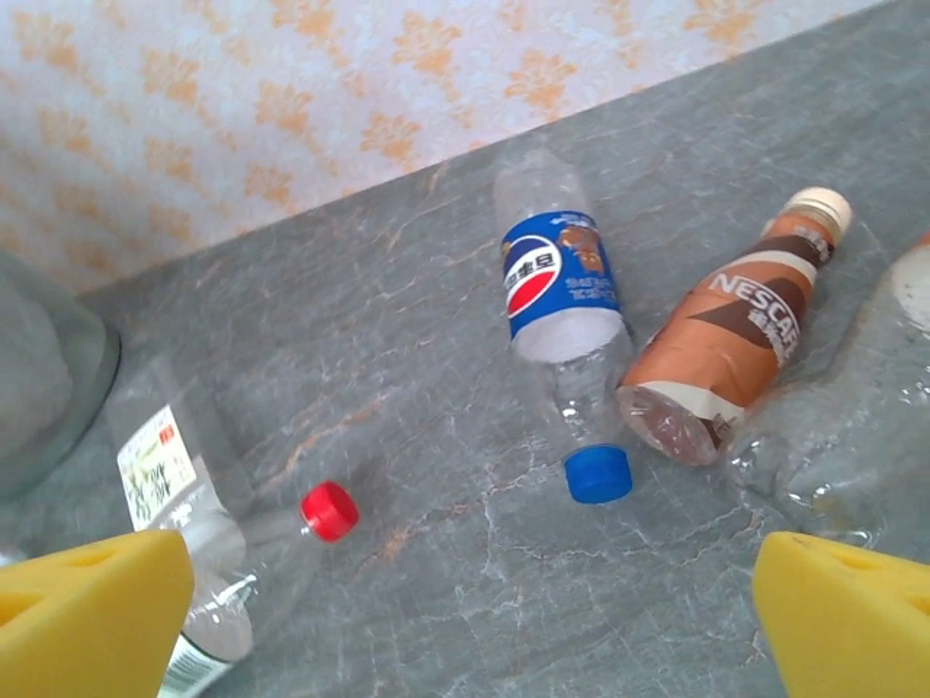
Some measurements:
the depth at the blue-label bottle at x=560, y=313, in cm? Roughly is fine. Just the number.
30
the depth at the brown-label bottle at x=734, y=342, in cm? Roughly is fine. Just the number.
25
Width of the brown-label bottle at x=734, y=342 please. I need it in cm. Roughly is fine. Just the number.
5
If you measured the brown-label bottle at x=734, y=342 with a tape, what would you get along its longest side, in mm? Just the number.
167
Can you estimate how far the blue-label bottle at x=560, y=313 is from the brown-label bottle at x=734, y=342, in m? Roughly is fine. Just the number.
0.09
